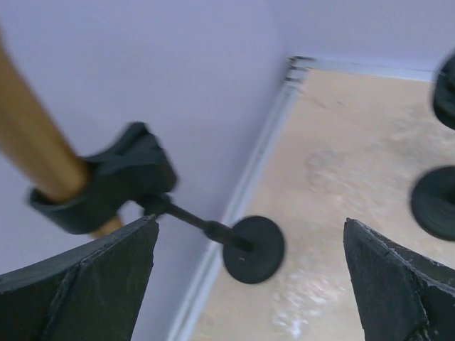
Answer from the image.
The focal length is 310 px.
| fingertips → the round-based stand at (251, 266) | 0.351 m |
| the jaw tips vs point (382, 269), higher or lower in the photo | higher |
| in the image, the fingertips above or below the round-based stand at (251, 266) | above |
